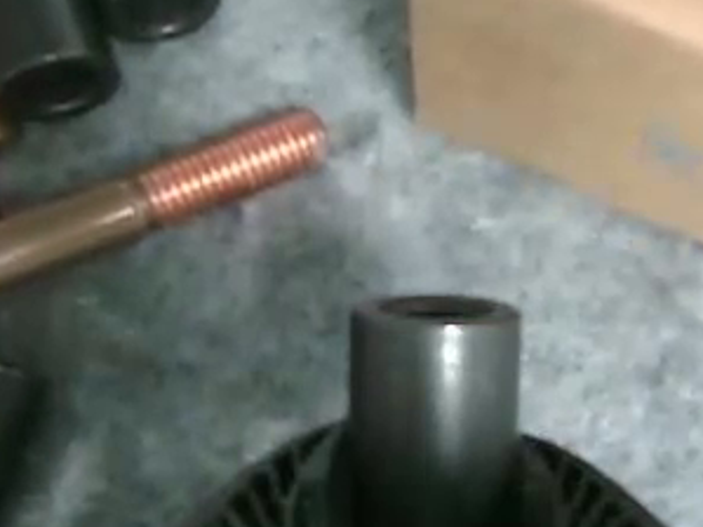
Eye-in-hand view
Q: Need the closer of point (518, 236) and the black sleeve at (431, 363) to the camera.
A: the black sleeve at (431, 363)
Q: How far away does point (424, 135) sit from the point where this was shot? Roughly is fine.
A: around 0.16 m
Q: Point (414, 462) is it farther from camera than point (605, 203)?
A: no
Q: Tell me how far into the scene point (111, 408) sits, measured from the camera. Roughly is fine.
A: around 0.15 m
